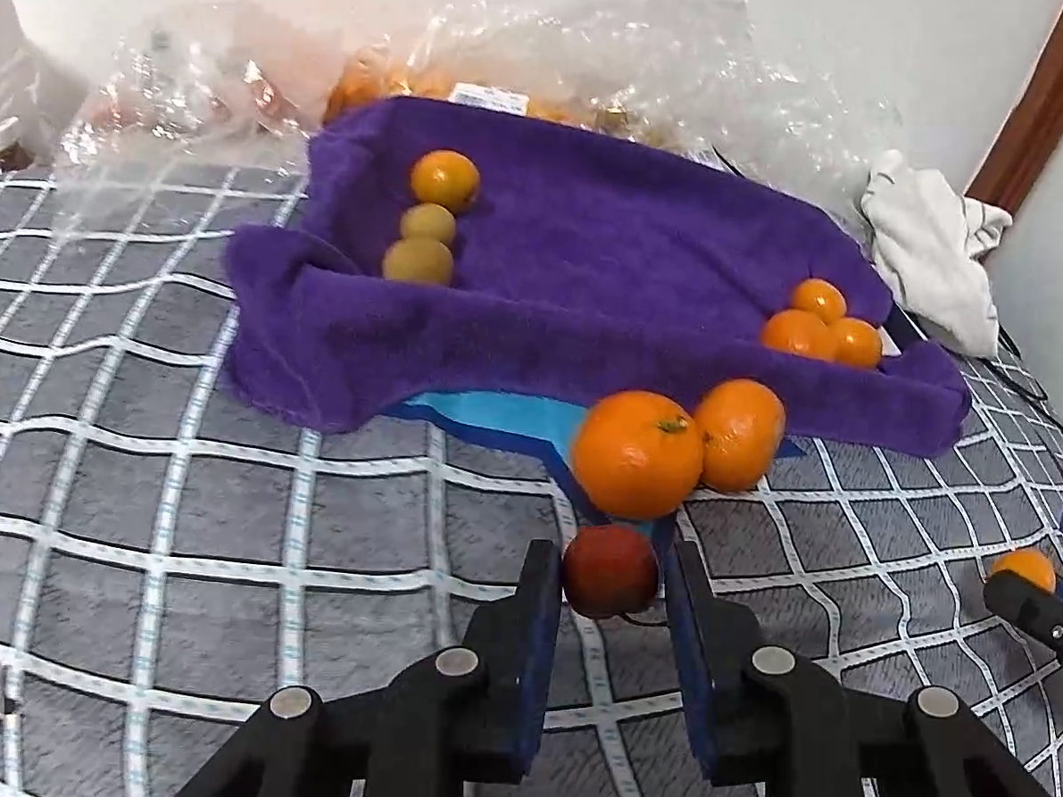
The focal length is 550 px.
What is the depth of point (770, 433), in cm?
18.7
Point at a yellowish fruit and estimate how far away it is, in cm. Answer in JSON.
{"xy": [414, 259], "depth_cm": 19.4}
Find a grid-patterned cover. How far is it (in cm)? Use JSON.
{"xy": [176, 545], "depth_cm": 11.3}
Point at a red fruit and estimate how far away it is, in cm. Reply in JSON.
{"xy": [608, 569], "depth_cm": 11.8}
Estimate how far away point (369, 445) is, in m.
0.162
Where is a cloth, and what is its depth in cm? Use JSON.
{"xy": [608, 263], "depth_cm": 27.8}
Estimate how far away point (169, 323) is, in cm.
15.5
